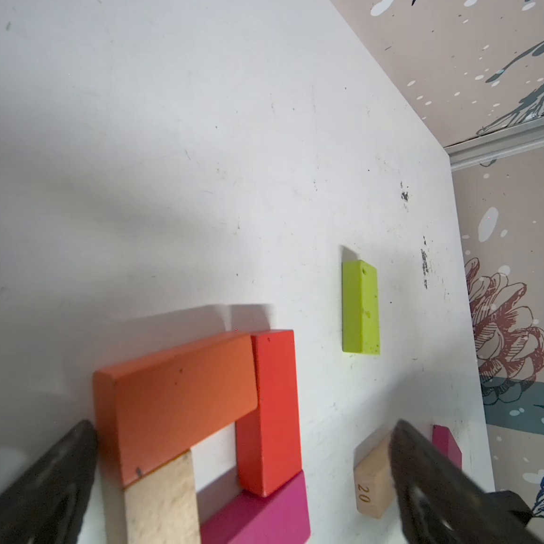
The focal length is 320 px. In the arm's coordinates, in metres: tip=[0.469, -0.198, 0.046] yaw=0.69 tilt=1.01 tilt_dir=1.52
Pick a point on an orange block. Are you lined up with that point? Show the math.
Orange block: at (168, 398)
Going straight down, the gripper lands at: (196, 421)
Gap right in the picture ≈ -0.012 m
Gap up in the picture ≈ 0.009 m
Picture right, in the arm's axes = (cos(yaw), sin(yaw)) = (cos(0.69), sin(0.69)) = (0.771, 0.637)
Picture up, in the arm's axes = (-sin(yaw), cos(yaw)) = (-0.637, 0.771)
Move = gap right · picture right + gap up · picture up = -0.012 · (0.771, 0.637) + 0.009 · (-0.637, 0.771) = (-0.015, -0.001) m
Goal = tip + move = (0.469, -0.198) + (-0.015, -0.001) = (0.454, -0.199) m
Distance to move = √((-0.015)² + (-0.001)²) = 0.015 m
Lined up (within 0.02 m)? 0.015 < 0.02, so yes
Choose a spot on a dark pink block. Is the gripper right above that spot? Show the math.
Dark pink block: at (271, 519)
Going straight down, the gripper lands at: (196, 421)
Gap right in the picture ≈ 0.040 m
Gap up in the picture ≈ -0.042 m
Picture right, in the arm's axes = (cos(yaw), sin(yaw)) = (cos(0.69), sin(0.69)) = (0.771, 0.637)
Picture up, in the arm's axes = (-sin(yaw), cos(yaw)) = (-0.637, 0.771)
Move = gap right · picture right + gap up · picture up = 0.040 · (0.771, 0.637) + (-0.042) · (-0.637, 0.771) = (0.058, -0.007) m
Goal = tip + move = (0.469, -0.198) + (0.058, -0.007) = (0.527, -0.205) m
Distance to move = √(0.058² + (-0.007)²) = 0.058 m
Lined up (within 0.02 m)? 0.058 ≥ 0.02, so no
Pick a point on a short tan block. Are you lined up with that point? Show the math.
Short tan block: at (374, 490)
Going straight down, the gripper lands at: (196, 421)
Gap right in the picture ≈ 0.148 m
Gap up in the picture ≈ -0.065 m
Picture right, in the arm's axes = (cos(yaw), sin(yaw)) = (cos(0.69), sin(0.69)) = (0.771, 0.637)
Picture up, in the arm's axes = (-sin(yaw), cos(yaw)) = (-0.637, 0.771)
Move = gap right · picture right + gap up · picture up = 0.148 · (0.771, 0.637) + (-0.065) · (-0.637, 0.771) = (0.156, 0.044) m
Goal = tip + move = (0.469, -0.198) + (0.156, 0.044) = (0.625, -0.154) m
Distance to move = √(0.156² + 0.044²) = 0.162 m
Lined up (within 0.02 m)? 0.162 ≥ 0.02, so no
